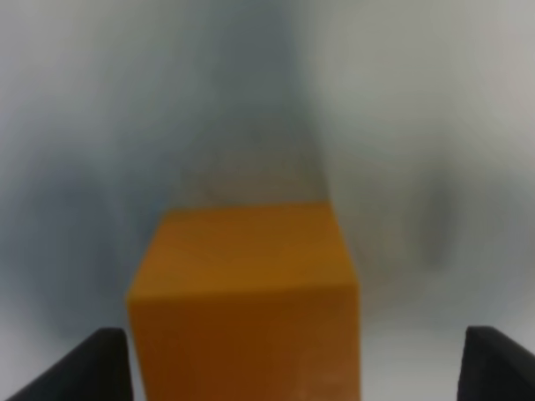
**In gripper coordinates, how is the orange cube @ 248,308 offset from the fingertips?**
Approximately 0.4 inches to the left, 0.8 inches up and 0.6 inches back.

